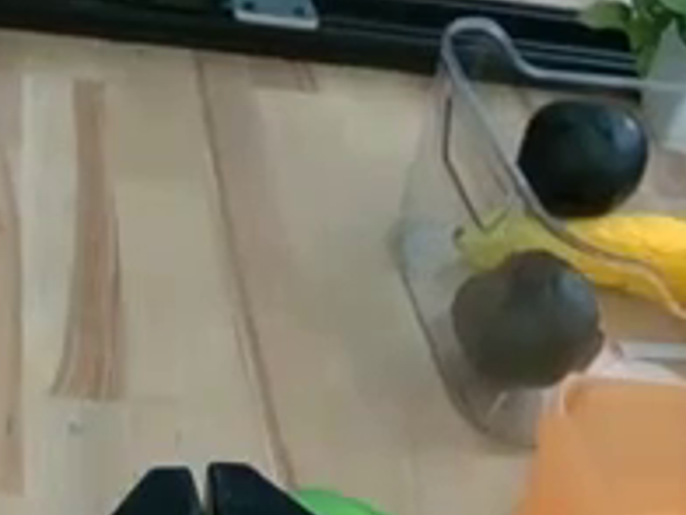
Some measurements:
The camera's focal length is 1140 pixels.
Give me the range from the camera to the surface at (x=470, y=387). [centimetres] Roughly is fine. About 49 centimetres.
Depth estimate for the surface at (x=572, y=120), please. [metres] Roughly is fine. It's roughly 0.54 metres from the lens.
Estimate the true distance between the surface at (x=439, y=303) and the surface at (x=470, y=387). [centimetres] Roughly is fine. Around 5 centimetres.
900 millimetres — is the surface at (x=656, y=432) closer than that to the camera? yes
